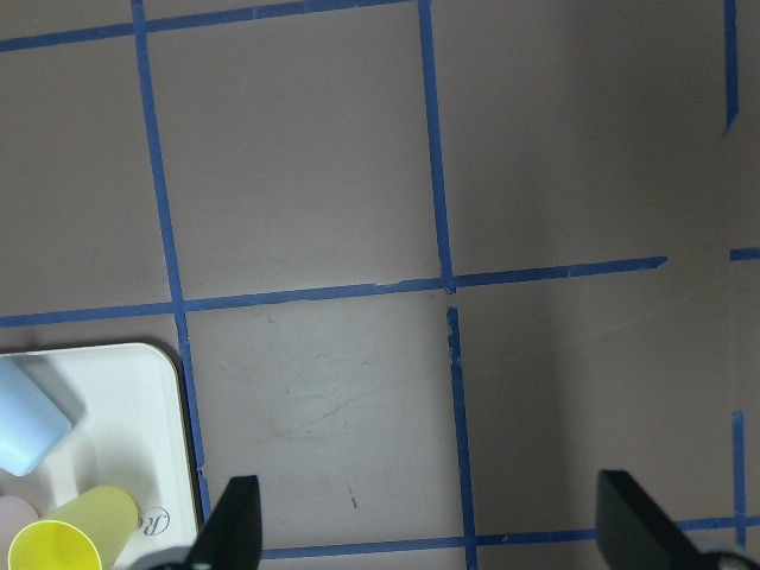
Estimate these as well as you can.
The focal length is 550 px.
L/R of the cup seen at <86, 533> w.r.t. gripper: left
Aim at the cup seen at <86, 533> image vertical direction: down
